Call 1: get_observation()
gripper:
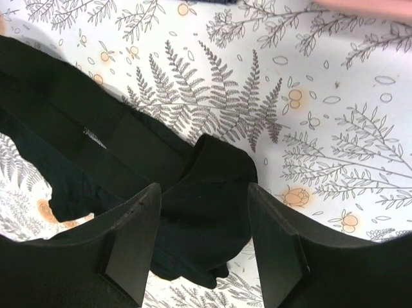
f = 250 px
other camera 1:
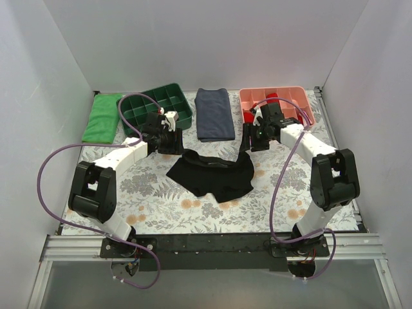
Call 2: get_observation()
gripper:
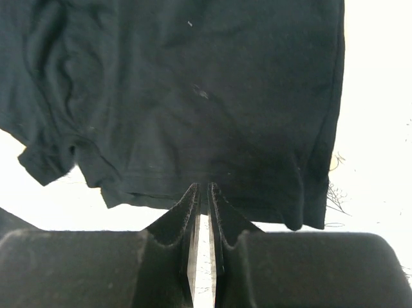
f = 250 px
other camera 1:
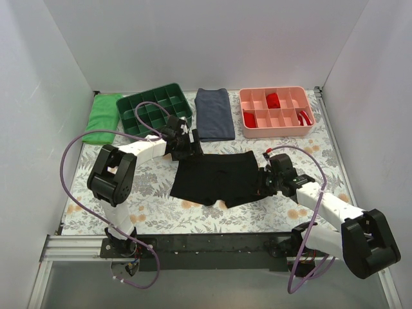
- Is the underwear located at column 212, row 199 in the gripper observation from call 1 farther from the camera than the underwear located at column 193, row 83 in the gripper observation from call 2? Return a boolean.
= true
